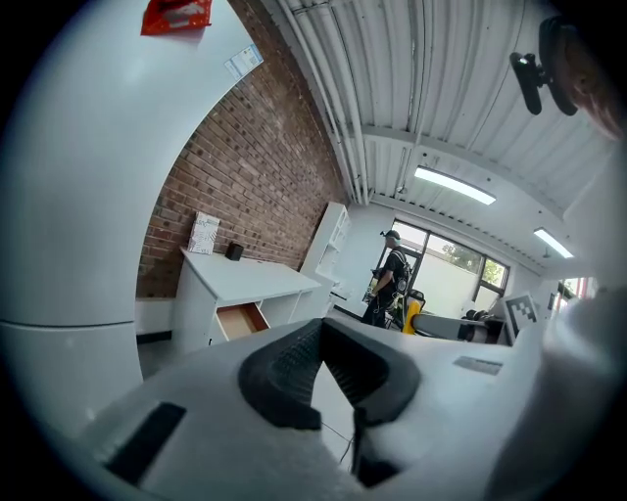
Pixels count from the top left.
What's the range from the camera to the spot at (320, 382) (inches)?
around 50.1 inches
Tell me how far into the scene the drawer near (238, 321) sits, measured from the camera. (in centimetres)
around 76.7 centimetres
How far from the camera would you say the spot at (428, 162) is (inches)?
around 67.0 inches
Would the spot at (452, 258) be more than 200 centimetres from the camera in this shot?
yes
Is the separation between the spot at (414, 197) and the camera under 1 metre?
no
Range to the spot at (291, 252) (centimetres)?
around 204.4 centimetres
